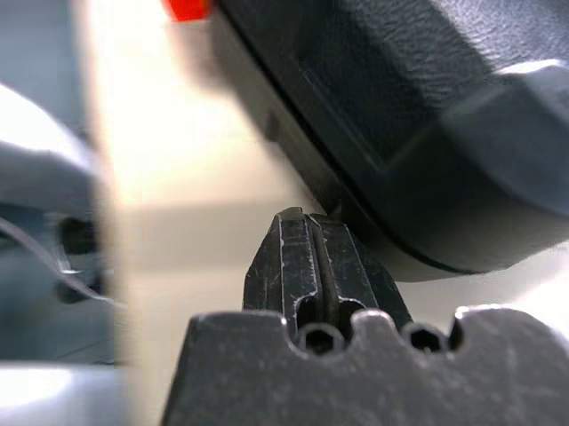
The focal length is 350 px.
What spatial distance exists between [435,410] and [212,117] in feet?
0.415

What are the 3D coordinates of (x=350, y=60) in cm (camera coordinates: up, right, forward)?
(3.4, 1.7, 8.0)

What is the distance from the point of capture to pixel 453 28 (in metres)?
0.071

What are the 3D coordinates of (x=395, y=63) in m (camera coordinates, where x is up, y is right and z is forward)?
(0.030, 0.024, 0.073)

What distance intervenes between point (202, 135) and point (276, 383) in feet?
0.365

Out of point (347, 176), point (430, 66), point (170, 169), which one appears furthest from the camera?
point (170, 169)

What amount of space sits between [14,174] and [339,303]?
14.53 inches

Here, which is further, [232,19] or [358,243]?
[232,19]

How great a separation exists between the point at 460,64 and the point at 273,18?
2.16 inches

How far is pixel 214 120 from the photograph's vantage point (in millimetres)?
141

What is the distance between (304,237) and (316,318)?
0.020 m

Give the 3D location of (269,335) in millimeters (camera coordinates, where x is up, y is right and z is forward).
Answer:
(-18, -1, 50)

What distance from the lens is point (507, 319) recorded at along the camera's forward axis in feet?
0.175

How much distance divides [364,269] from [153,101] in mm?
114

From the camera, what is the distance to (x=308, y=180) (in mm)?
112

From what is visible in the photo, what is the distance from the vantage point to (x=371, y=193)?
0.278 ft

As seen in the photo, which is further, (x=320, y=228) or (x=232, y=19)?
(x=232, y=19)

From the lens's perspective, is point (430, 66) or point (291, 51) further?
point (291, 51)

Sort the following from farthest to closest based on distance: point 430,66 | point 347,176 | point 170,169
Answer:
point 170,169, point 347,176, point 430,66

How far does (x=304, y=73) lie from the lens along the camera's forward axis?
92mm

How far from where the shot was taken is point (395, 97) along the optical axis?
2.95 inches

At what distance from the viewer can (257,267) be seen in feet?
0.235

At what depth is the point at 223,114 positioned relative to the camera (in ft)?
0.470
